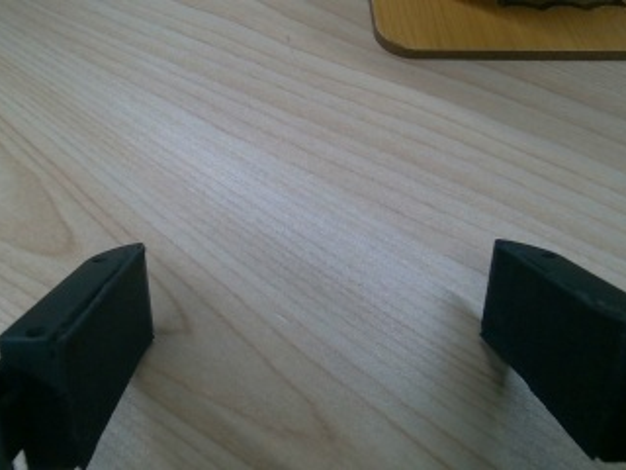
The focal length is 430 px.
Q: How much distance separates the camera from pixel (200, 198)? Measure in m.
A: about 0.118m
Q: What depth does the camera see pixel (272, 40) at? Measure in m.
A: about 0.151m
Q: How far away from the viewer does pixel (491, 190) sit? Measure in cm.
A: about 12.6cm
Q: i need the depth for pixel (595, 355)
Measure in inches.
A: about 2.5in
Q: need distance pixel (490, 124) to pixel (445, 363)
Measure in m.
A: about 0.079m
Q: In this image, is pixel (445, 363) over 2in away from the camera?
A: yes
